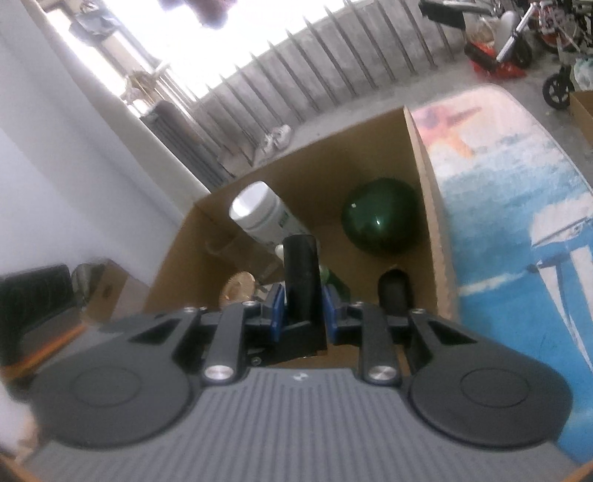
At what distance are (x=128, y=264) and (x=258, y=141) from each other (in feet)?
4.92

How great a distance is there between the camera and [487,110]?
314 mm

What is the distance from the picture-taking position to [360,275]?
11.24 inches

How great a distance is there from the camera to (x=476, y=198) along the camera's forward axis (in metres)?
0.26

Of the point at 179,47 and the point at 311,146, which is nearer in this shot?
the point at 311,146

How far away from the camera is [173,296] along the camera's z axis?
0.32m

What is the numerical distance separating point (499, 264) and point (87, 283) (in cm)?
146.5

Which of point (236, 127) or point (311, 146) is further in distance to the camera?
point (236, 127)

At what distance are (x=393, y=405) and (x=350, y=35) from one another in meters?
1.92

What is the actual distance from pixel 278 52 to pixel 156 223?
54.10 inches

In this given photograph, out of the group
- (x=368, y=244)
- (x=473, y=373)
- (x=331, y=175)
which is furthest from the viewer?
(x=331, y=175)

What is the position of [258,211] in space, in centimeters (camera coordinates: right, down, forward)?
(-4.4, -1.7, 27.8)

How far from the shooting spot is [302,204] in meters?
0.35

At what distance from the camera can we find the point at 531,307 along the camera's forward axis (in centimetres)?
16.1

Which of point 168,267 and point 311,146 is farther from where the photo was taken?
point 168,267

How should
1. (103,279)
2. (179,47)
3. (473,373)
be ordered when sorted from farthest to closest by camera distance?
(179,47) > (103,279) > (473,373)

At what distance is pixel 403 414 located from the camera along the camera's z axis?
0.04 meters

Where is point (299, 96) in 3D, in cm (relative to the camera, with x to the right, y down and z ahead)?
(-2.0, -96.5, 189.2)

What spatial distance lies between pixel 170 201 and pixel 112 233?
29.4cm

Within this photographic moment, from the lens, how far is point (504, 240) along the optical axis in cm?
21.0

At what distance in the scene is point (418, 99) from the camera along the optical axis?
1333 millimetres

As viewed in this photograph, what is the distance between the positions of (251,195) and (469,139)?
290mm

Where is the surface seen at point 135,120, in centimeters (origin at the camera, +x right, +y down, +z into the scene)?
(-70.2, -45.2, 95.1)
